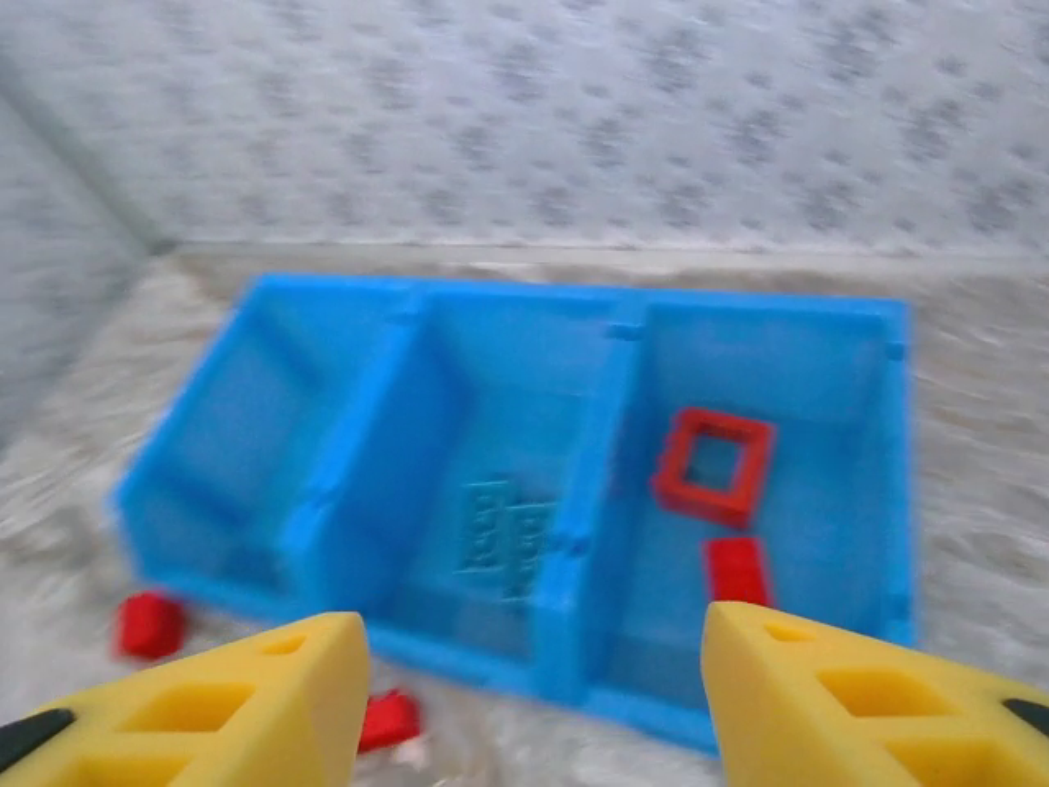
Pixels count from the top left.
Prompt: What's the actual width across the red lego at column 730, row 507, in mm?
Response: 64 mm

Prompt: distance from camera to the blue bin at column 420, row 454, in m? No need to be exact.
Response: 0.45 m

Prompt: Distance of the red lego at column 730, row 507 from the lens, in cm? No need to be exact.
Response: 39 cm

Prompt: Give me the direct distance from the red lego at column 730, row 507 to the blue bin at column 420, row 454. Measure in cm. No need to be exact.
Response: 21 cm

